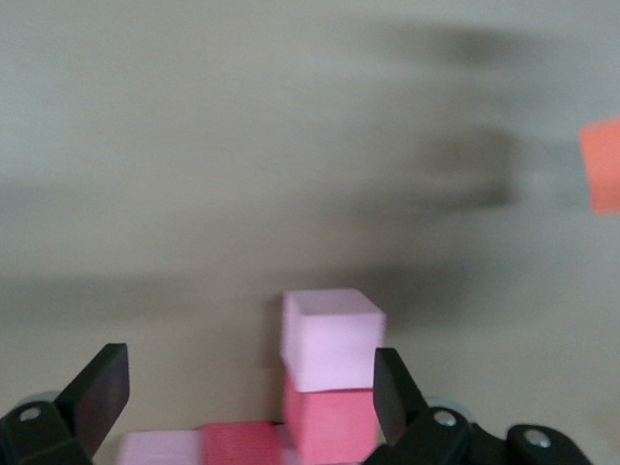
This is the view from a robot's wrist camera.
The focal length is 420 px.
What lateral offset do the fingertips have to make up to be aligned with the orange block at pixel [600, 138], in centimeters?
24 centimeters right
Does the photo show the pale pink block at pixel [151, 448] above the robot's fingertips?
no
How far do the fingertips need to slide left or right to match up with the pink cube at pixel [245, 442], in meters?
0.02 meters left
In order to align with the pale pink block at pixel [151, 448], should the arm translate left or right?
left
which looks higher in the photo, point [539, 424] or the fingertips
the fingertips
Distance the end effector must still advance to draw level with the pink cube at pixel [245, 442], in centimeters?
around 17 centimeters
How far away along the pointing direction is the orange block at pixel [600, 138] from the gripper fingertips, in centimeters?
around 14 centimeters
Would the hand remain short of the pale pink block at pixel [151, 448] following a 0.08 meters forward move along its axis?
yes
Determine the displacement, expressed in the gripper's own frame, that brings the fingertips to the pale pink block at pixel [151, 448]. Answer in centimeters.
9 centimeters left, 14 centimeters down, 16 centimeters forward
